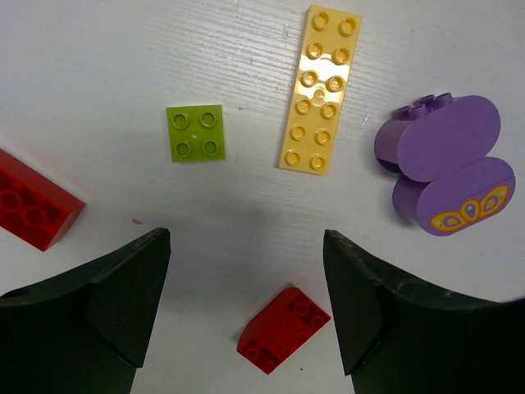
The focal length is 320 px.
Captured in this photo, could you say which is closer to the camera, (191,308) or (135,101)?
(135,101)

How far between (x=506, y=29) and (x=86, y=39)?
25.8 centimetres

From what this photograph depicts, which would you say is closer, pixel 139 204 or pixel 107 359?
pixel 107 359

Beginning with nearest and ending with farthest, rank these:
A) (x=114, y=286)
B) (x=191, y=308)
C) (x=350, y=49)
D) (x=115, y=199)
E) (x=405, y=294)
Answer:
(x=405, y=294) < (x=114, y=286) < (x=350, y=49) < (x=115, y=199) < (x=191, y=308)

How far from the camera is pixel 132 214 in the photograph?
216 mm

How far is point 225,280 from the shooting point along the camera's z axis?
232 millimetres

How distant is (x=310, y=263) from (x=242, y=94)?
12.5 cm

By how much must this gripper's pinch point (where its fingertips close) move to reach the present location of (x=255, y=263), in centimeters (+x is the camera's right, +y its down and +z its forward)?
(0.5, 2.8, 8.1)

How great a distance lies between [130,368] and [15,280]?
0.171 m

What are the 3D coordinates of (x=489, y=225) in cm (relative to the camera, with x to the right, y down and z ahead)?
(17.1, 1.8, 23.4)

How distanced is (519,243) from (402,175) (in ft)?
0.366

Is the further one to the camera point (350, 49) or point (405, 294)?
point (350, 49)

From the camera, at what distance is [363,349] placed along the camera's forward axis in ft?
0.299

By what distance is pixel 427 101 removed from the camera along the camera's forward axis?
0.196m

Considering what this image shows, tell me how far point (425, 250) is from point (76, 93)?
0.853 ft

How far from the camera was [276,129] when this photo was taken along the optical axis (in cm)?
20.7

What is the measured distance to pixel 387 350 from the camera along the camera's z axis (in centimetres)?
7.5

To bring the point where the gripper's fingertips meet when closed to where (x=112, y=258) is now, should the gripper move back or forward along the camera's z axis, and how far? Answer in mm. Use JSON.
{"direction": "back", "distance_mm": 45}

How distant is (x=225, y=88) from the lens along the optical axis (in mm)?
200

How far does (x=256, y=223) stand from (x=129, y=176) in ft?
0.294

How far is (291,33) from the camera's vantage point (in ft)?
0.636

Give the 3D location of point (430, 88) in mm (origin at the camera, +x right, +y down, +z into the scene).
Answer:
(113, -73, 207)

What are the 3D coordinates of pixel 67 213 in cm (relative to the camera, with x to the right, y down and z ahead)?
(-11.3, 0.8, 19.2)

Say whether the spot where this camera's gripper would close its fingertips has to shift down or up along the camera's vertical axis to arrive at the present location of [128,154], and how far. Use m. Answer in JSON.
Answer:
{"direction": "up", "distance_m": 0.046}

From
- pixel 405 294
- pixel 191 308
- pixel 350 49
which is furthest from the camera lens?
pixel 191 308

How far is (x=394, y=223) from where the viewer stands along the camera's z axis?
229 mm

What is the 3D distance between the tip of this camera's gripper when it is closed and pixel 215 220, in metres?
0.075
